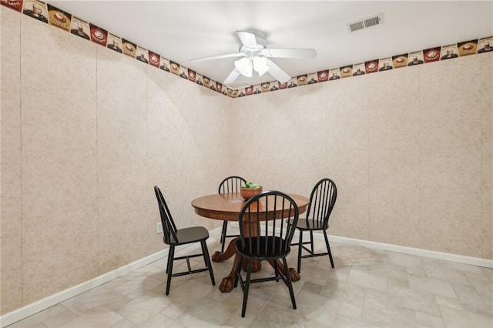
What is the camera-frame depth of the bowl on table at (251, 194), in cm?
235.9
